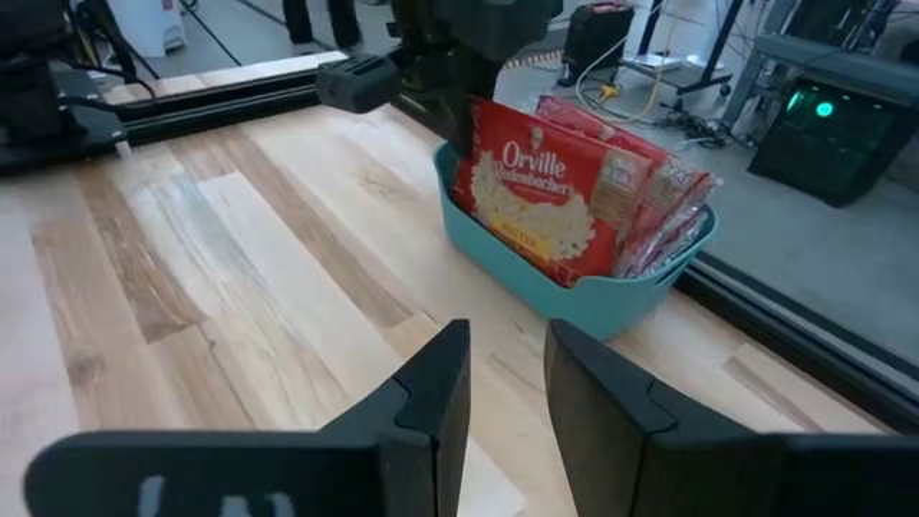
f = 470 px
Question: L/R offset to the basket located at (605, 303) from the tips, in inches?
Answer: I'd say 3.2 inches right.

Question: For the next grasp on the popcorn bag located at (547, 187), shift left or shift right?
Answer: Right, that's it.

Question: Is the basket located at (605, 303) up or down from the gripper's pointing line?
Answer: It's down.

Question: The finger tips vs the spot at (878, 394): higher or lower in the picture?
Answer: In the picture, the finger tips appear higher than the spot at (878, 394).

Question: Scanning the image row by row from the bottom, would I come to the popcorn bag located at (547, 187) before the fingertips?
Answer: No.

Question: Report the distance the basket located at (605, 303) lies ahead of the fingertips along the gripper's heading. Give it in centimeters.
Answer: That'd be 18.1 centimeters.

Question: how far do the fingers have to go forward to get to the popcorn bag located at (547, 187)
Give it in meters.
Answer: Still 0.218 meters.

